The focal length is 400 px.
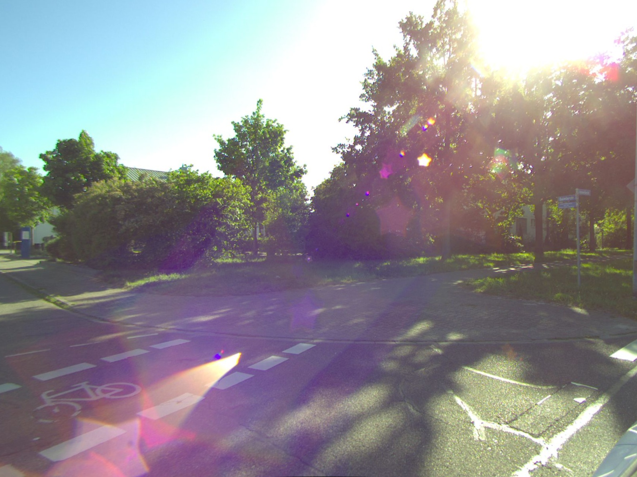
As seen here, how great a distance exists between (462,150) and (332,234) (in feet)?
24.5

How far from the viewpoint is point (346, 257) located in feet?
67.7

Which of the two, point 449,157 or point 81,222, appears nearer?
point 81,222

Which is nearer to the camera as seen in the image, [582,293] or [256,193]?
[582,293]

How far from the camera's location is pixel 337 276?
12.8 meters

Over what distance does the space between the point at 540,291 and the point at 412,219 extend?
1607 centimetres

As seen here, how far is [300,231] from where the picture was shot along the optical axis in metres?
19.0

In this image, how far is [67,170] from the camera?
773 inches

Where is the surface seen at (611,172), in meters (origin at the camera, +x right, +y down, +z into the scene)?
(12.68, -2.74, 16.85)

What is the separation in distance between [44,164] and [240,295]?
56.2ft

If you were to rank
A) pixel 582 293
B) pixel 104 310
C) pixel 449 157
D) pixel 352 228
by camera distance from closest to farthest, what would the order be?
pixel 104 310 → pixel 582 293 → pixel 449 157 → pixel 352 228

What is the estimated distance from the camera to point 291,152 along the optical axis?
2556 centimetres

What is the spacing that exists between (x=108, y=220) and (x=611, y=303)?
14825 millimetres

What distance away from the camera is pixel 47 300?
9.70 m

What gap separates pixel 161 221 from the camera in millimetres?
14685

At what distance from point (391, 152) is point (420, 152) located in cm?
136

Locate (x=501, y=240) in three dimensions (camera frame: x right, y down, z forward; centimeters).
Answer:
(1442, 18, 3093)

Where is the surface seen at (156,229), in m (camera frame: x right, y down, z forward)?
(-6.43, -0.33, 15.80)

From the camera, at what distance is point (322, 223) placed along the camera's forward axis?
69.4 ft

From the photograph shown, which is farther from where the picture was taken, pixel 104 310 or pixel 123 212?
pixel 123 212

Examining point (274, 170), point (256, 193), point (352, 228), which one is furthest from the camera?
point (256, 193)

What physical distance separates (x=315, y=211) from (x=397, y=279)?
37.5 feet

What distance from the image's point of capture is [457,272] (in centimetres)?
1537
